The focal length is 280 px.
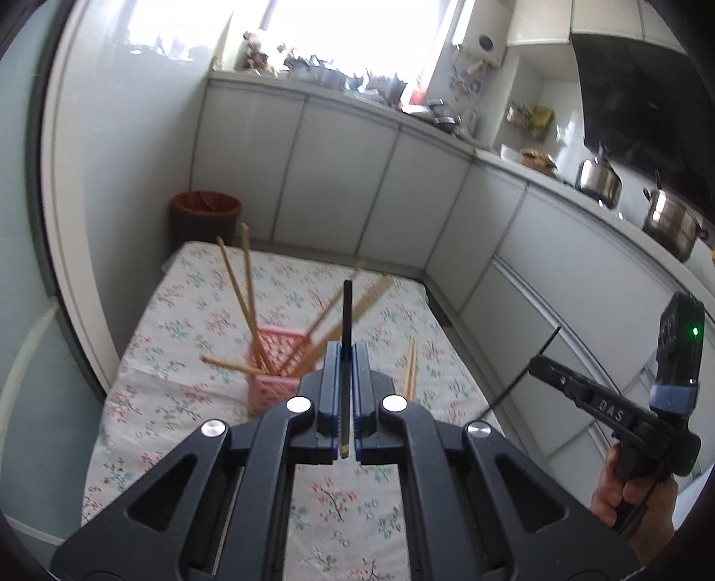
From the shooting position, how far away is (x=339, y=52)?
1.217 metres

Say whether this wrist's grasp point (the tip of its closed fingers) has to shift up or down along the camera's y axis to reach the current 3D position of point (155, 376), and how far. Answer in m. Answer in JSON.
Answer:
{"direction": "down", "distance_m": 0.093}

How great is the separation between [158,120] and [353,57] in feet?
4.259

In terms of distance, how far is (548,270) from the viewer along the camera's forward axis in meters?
0.720

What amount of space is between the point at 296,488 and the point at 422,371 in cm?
30.7

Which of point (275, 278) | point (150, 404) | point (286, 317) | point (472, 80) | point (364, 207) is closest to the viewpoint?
point (150, 404)

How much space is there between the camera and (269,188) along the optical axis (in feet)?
3.408

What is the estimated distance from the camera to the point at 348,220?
1.195 m

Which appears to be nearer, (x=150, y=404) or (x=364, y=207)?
(x=150, y=404)

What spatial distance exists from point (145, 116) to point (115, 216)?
0.246 m

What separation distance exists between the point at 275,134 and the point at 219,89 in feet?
0.986

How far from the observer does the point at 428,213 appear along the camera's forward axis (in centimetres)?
124.9

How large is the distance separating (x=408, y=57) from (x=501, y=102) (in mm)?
640

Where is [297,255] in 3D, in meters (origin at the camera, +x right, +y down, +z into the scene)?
(-0.219, -0.121, 1.247)

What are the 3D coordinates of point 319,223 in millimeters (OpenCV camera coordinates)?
(-115, -253, 1178)

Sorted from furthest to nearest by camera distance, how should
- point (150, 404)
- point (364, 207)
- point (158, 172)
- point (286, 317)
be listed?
point (364, 207) > point (158, 172) > point (286, 317) > point (150, 404)

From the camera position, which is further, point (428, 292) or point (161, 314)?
point (428, 292)

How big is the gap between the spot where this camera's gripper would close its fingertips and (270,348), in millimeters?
224

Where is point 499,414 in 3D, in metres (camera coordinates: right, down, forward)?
(0.561, 0.481, 0.801)

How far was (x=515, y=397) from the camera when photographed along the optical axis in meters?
0.767

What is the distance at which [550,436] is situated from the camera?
0.576 metres

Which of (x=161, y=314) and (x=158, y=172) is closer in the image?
(x=161, y=314)

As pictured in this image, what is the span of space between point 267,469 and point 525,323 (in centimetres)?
98.0

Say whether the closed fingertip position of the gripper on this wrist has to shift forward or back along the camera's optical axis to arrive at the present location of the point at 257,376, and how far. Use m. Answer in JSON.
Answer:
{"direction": "forward", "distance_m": 0.125}

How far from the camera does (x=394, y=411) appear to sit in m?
0.072

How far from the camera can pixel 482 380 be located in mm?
947

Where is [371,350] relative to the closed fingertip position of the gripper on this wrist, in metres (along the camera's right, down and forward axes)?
(0.047, 0.088, 0.351)
